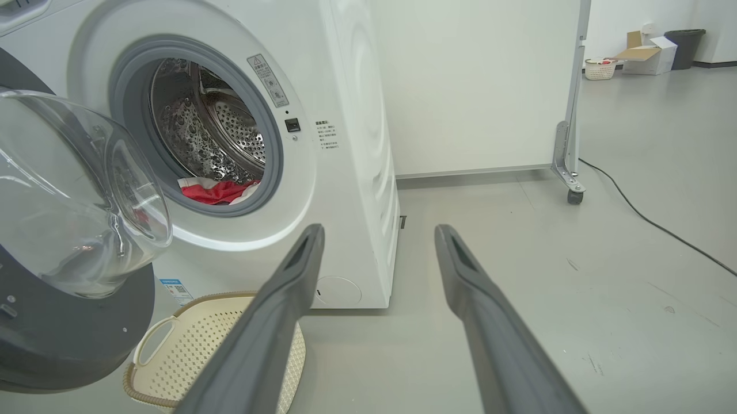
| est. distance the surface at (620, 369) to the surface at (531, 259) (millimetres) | 284 |
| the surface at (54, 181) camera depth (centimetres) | 29.0 |
